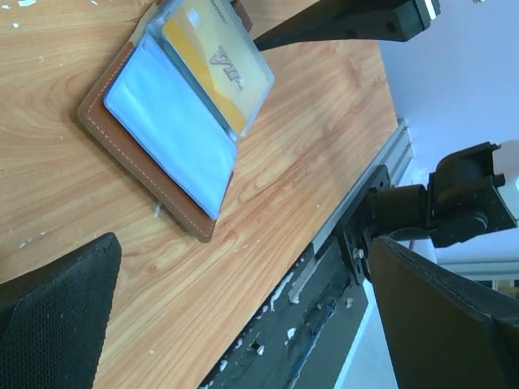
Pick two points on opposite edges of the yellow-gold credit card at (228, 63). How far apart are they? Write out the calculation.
Real size ≈ 8.6 cm
Edge pixels: (183, 0), (259, 105)
Size in the image = sqrt((259 - 183)^2 + (105 - 0)^2) = 130 px
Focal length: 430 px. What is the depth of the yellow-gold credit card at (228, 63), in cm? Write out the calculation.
Distance = focal length * real size / size in the image = 430 * 8.6 / 130 = 28.4 cm
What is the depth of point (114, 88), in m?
0.203
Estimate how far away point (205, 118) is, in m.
0.258
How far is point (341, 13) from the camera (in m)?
0.270
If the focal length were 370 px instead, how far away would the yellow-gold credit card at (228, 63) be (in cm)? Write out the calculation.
Distance = focal length * real size / size in the image = 370 * 8.6 / 130 = 24.5 cm
